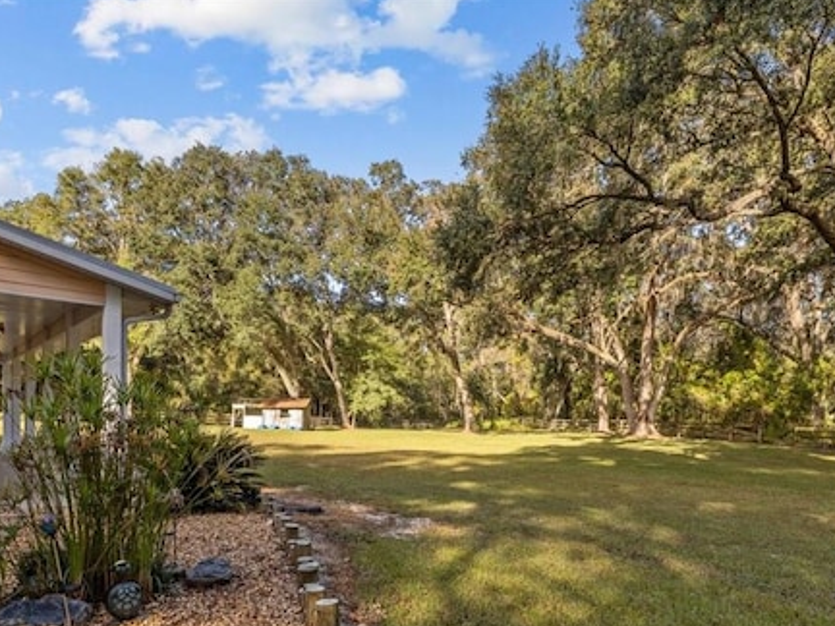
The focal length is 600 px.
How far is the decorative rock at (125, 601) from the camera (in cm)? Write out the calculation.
Endpoints: (124, 581), (124, 620)
Real size ≈ 20.6 cm
Size in pixels = 620 - 581 = 39 px
Distance from the camera = focal length · real size / size in pixels = 600 · 20.6 / 39 = 316.9 cm
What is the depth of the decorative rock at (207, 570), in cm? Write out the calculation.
Endpoints: (185, 576), (234, 568)
Real size ≈ 31.6 cm
Size in pixels = √((234 - 185)² + (576 - 568)²) = 50 px
Distance from the camera = focal length · real size / size in pixels = 600 · 31.6 / 50 = 379.2 cm
